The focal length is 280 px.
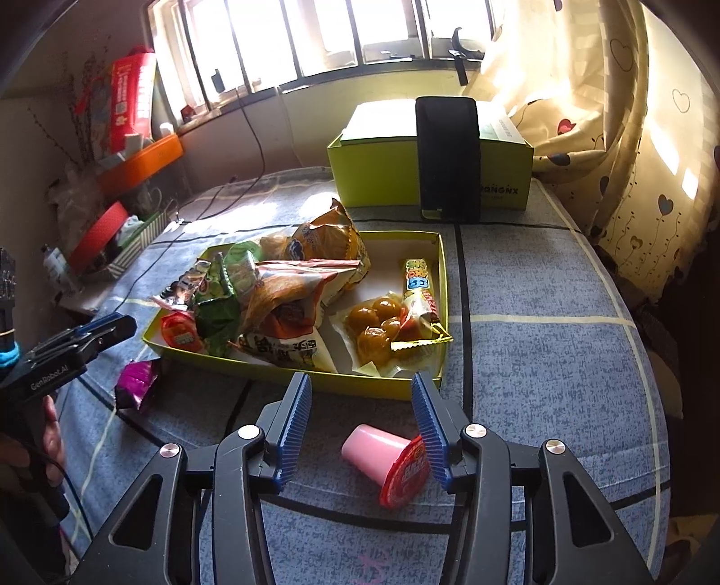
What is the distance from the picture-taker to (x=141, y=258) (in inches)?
16.45

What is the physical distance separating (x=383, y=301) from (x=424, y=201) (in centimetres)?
17.4

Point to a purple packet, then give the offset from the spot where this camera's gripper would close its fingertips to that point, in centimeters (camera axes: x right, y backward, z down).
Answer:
(137,383), offset (-20.3, -5.4, 3.3)

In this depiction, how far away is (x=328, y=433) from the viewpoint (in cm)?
16.8

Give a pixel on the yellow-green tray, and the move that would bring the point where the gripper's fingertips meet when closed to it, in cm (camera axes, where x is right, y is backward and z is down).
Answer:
[360, 388], offset (-0.1, -4.1, 1.5)

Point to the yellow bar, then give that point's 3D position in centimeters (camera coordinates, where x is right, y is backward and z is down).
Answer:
[416,288], at (4.1, -19.7, -1.3)

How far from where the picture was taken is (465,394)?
16.9cm

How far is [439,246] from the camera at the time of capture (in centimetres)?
24.2

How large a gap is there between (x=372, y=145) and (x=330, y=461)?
337 millimetres

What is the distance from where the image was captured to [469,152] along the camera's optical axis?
0.268 meters

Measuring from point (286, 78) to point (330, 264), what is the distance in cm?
56.7

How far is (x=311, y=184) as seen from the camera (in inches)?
18.71

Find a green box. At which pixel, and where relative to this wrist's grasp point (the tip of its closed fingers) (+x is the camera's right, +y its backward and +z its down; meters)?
(383, 171), offset (0.030, -0.200, -0.212)

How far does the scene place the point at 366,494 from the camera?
5.36 inches

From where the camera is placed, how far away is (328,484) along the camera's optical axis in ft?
0.471

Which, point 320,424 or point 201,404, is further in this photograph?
point 201,404

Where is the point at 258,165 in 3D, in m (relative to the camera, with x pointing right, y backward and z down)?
(-0.260, -0.610, -0.360)

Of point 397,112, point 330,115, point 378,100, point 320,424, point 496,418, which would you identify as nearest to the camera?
point 496,418

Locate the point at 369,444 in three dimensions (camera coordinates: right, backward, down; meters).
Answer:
(0.005, -0.132, 0.073)

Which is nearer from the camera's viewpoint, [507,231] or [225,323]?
[225,323]

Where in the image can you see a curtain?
(630, 134)

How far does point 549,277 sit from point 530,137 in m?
0.367

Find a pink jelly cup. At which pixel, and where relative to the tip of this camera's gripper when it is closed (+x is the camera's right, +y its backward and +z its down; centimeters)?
[383,455], offset (1.1, 0.7, 3.7)
